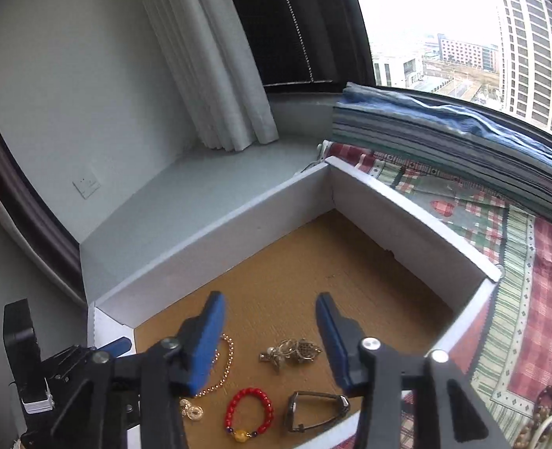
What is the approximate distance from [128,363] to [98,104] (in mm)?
920

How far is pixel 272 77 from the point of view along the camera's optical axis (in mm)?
799

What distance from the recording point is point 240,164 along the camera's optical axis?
704mm

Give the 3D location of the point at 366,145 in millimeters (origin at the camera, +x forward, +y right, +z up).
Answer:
(538, 221, 193)

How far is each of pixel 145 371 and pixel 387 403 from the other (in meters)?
0.08

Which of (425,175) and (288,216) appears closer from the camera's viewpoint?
(288,216)

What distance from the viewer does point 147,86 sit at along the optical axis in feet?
2.29

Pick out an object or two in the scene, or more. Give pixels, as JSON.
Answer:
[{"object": "quilt", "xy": [539, 295]}]

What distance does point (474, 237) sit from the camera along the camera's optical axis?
31.0 cm

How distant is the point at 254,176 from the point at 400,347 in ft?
1.73

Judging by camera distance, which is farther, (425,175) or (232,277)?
(425,175)

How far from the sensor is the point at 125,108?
681 millimetres

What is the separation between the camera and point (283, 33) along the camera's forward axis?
61.3 cm

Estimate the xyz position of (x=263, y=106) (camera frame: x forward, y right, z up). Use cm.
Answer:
(67.9, -3.6, 36.5)

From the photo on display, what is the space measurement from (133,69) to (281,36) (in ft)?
1.78

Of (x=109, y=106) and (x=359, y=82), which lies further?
(x=109, y=106)

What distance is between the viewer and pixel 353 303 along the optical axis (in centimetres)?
30.9

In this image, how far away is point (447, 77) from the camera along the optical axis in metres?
0.41
